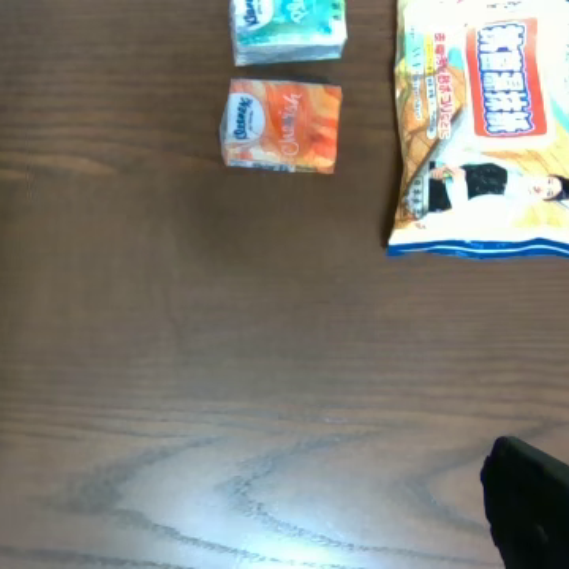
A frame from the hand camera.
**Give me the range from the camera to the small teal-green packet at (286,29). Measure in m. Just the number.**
0.333

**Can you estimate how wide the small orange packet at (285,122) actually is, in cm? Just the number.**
7.3

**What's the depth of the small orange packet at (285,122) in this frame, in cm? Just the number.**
32.7

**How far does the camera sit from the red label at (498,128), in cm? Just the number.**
30.9

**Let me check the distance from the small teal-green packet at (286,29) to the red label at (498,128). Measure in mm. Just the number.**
147

